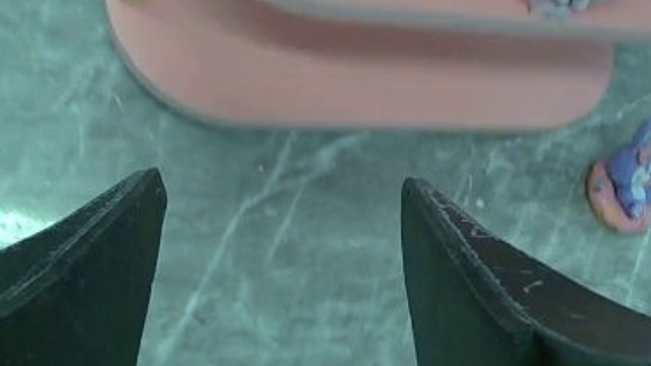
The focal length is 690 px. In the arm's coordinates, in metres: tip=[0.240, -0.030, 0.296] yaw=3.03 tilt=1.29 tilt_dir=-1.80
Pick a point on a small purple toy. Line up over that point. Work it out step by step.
Small purple toy: pixel (623, 189)
Spot straight below the gripper: (125, 308)
Gap right in the picture ≈ 0.347 m
Gap up in the picture ≈ 0.096 m
Picture right, in the arm's axes = (cos(yaw), sin(yaw)) = (cos(3.03), sin(3.03)) = (-0.994, 0.111)
Picture up, in the arm's axes = (-sin(yaw), cos(yaw)) = (-0.111, -0.994)
Move = gap right × picture right + gap up × picture up = 0.347 × (-0.994, 0.111) + 0.096 × (-0.111, -0.994) = (-0.356, -0.057) m
Goal = tip + move = (0.240, -0.030) + (-0.356, -0.057) = (-0.116, -0.087) m
Distance to move = √((-0.356)² + (-0.057)²) = 0.361 m
Lined up already (within 0.02 m)? 0.361 ≥ 0.02, so no
